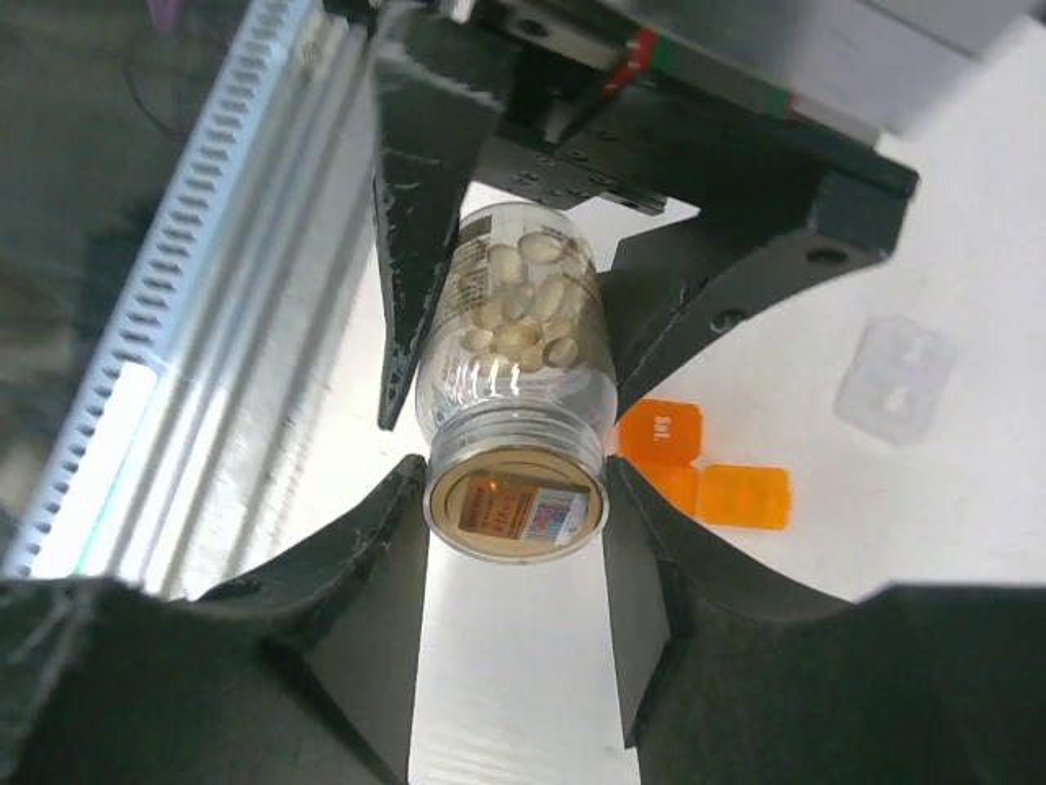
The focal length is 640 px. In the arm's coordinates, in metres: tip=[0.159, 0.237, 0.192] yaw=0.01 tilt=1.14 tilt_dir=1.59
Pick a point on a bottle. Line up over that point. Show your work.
Bottle: pixel (517, 385)
Where the gripper would land: (519, 472)
Offset right in the image ≈ -0.001 m
Offset up in the image ≈ 0.018 m
Image right, in the arm's axes = (cos(yaw), sin(yaw)) = (cos(0.01), sin(0.01)) = (1.000, 0.010)
Image up, in the arm's axes = (-sin(yaw), cos(yaw)) = (-0.010, 1.000)
Move = offset right * image right + offset up * image up = -0.001 * (1.000, 0.010) + 0.018 * (-0.010, 1.000) = (-0.001, 0.018) m
New position = tip + move = (0.159, 0.237) + (-0.001, 0.018) = (0.158, 0.255) m
Length of the move = sqrt((-0.001)^2 + 0.018^2) = 0.018 m
Already lined up (within 0.02 m)? 0.018 < 0.02, so yes
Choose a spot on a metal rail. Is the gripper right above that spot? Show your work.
Metal rail: pixel (160, 494)
Where the gripper would land: (519, 472)
Offset right in the image ≈ -0.189 m
Offset up in the image ≈ 0.013 m (measured parallel to the ground, though from here the point appears below the landing spot)
Image right, in the arm's axes = (cos(yaw), sin(yaw)) = (cos(0.01), sin(0.01)) = (1.000, 0.010)
Image up, in the arm's axes = (-sin(yaw), cos(yaw)) = (-0.010, 1.000)
Move = offset right * image right + offset up * image up = -0.189 * (1.000, 0.010) + 0.013 * (-0.010, 1.000) = (-0.189, 0.011) m
New position = tip + move = (0.159, 0.237) + (-0.189, 0.011) = (-0.030, 0.248) m
Length of the move = sqrt((-0.189)^2 + 0.011^2) = 0.189 m
Lined up (within 0.02 m)? 0.189 >= 0.02, so no
